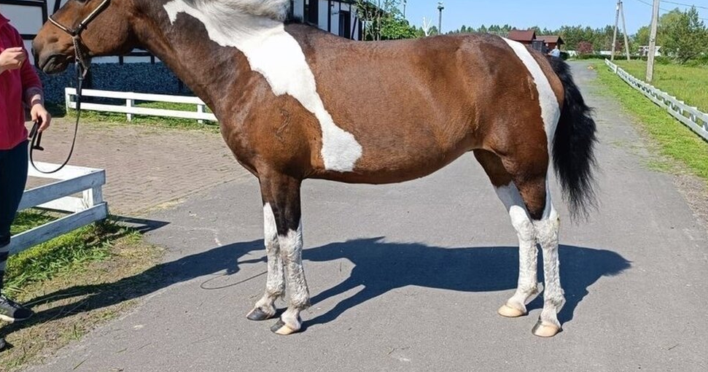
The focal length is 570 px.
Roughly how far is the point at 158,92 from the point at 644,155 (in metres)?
13.7

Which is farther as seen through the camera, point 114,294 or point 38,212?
point 38,212

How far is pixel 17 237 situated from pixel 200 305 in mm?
1639

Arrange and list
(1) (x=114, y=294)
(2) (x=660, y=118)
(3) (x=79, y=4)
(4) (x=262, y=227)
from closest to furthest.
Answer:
(3) (x=79, y=4) → (1) (x=114, y=294) → (4) (x=262, y=227) → (2) (x=660, y=118)

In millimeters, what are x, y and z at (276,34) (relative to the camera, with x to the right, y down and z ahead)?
(-485, -954, 3587)

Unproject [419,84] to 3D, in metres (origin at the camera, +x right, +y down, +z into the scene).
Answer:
(0.41, -0.63, 3.50)

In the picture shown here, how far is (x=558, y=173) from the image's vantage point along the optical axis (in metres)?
4.07

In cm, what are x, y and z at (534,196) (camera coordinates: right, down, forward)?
(117, 7, 367)

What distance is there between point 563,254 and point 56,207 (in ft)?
16.0

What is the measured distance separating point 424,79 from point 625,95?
892 inches

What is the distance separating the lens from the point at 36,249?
4940 mm

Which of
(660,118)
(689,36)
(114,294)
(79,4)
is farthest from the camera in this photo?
(689,36)

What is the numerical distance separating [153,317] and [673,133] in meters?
12.8

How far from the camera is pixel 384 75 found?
11.5 feet

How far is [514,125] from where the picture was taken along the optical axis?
3.54m

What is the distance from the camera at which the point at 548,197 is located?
3.74 metres

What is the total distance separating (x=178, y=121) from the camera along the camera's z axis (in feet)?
43.8

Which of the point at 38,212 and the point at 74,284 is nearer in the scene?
the point at 74,284

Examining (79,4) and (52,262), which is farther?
(52,262)

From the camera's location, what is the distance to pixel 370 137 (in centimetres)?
349

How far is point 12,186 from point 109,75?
44.2ft

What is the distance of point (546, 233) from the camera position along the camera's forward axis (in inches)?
146

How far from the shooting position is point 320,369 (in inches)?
126
